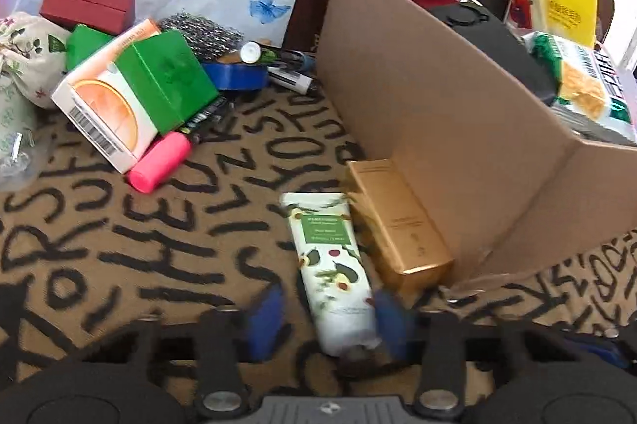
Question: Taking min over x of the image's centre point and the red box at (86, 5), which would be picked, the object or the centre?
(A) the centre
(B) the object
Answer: (B)

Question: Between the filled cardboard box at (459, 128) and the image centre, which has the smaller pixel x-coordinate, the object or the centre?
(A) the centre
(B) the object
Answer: (A)

